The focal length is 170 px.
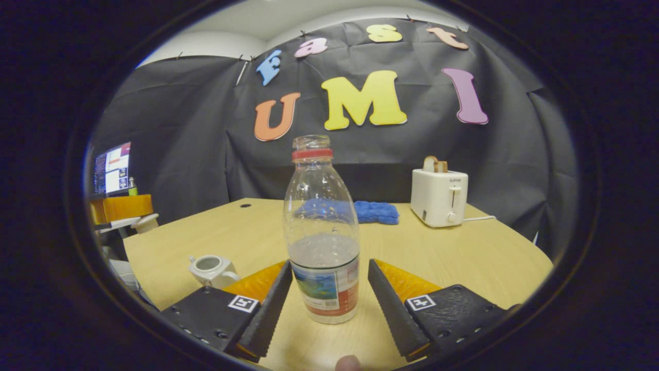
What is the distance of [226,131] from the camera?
105.8cm

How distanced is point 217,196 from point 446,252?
1.369 meters

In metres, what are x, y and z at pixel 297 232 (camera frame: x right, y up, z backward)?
(-0.024, -0.036, -0.118)

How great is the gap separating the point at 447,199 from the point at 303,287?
1.381ft

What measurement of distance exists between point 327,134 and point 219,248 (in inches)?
26.40

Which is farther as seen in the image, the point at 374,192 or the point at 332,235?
the point at 374,192

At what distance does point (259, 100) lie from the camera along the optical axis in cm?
91.0

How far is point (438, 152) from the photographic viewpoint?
1.755 feet

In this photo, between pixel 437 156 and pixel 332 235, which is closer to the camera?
pixel 332 235

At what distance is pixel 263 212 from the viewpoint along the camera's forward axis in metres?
0.659

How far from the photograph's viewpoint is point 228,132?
1.050m

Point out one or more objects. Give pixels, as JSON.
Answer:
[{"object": "white lid", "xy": [144, 221]}, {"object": "clear water bottle", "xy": [322, 247]}, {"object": "wooden table", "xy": [464, 258]}, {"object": "white teapot", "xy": [209, 268]}]

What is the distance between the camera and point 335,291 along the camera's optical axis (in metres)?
0.114

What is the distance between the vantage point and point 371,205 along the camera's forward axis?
0.608 meters

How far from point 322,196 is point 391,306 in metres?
0.099

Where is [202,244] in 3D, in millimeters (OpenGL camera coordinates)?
(-367, -177, -338)

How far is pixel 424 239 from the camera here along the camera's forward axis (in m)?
0.352

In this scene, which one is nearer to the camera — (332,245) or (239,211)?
(332,245)
